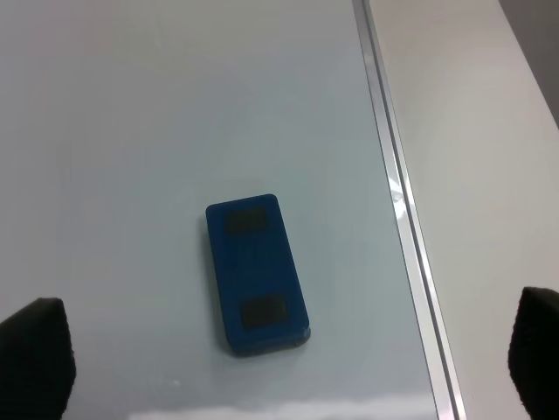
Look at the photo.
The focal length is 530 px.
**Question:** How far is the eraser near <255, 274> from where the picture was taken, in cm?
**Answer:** 36.1

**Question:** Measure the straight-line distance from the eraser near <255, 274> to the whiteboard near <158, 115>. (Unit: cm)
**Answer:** 19.3

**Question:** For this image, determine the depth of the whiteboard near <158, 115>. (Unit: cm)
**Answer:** 47.3

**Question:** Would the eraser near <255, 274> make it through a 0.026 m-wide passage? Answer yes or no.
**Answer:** No

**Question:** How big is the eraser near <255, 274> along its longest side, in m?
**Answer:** 0.114

